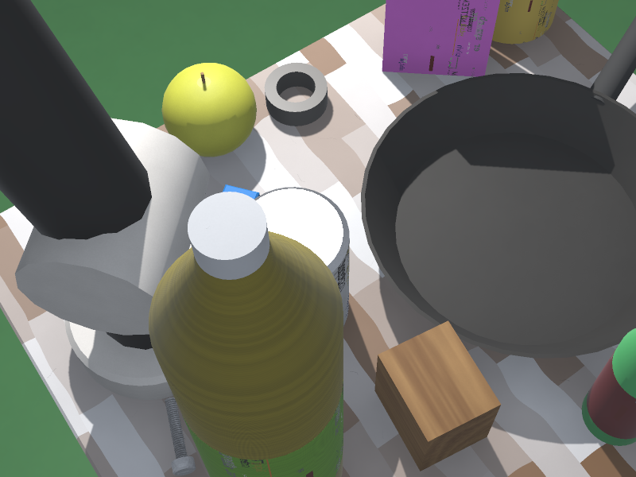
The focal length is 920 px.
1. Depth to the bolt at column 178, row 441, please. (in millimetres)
About 615 mm.
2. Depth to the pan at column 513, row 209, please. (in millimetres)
About 707 mm.
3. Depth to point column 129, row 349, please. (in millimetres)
About 623 mm.
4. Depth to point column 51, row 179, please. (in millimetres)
About 455 mm.
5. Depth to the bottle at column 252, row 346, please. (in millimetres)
About 377 mm.
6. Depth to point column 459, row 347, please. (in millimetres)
About 587 mm.
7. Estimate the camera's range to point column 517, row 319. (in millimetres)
About 661 mm.
